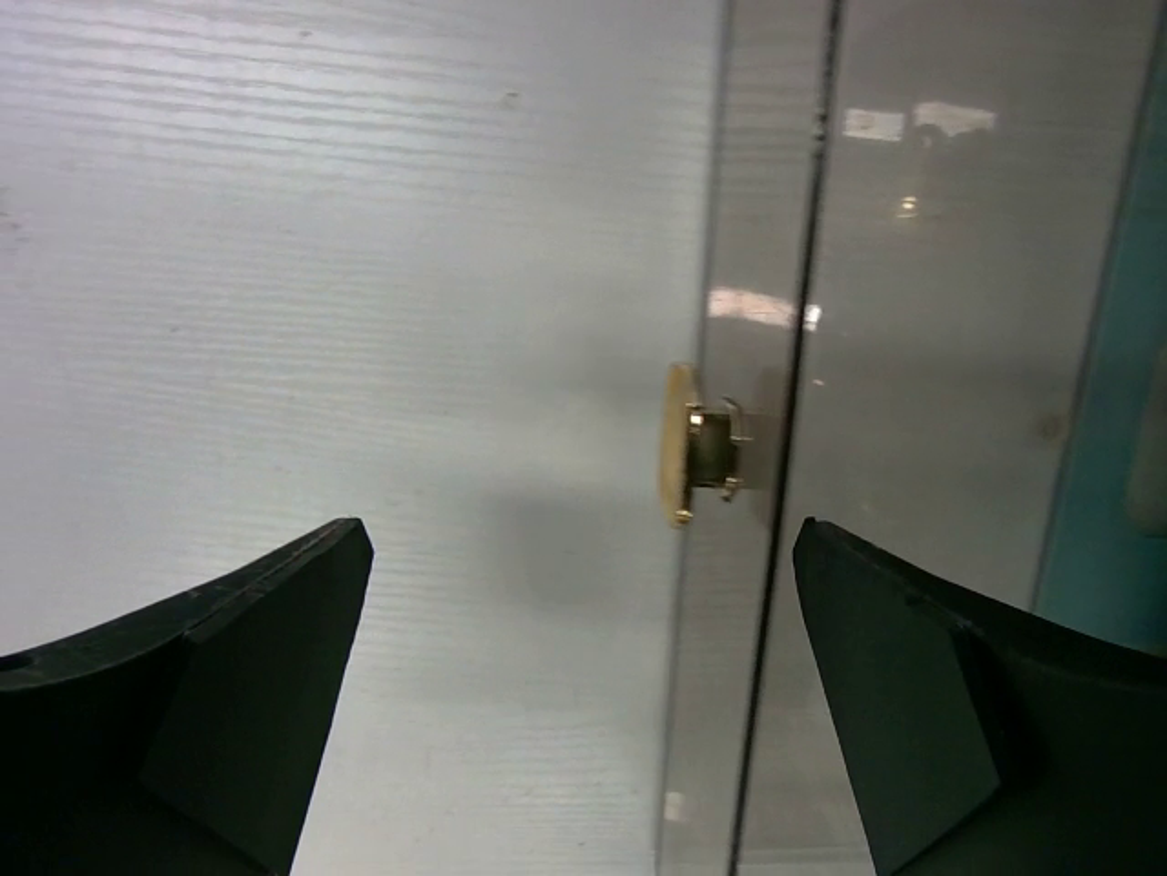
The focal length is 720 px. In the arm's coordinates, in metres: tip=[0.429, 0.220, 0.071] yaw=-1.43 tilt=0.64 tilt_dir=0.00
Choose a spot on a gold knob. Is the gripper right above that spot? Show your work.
Gold knob: at (702, 438)
Going straight down, the gripper lands at: (558, 458)
Offset right in the picture ~ 0.040 m
Offset up in the picture ~ 0.007 m
Picture right, in the arm's axes = (cos(yaw), sin(yaw)) = (cos(-1.43), sin(-1.43)) = (0.140, -0.990)
Picture up, in the arm's axes = (-sin(yaw), cos(yaw)) = (0.990, 0.140)
Move = offset right * picture right + offset up * picture up = 0.040 * (0.140, -0.990) + 0.007 * (0.990, 0.140) = (0.013, -0.039) m
New position = tip + move = (0.429, 0.220) + (0.013, -0.039) = (0.442, 0.181) m
Length of the move = sqrt(0.013**2 + (-0.039)**2) = 0.041 m
Lined up (within 0.02 m)? 0.041 >= 0.02, so no
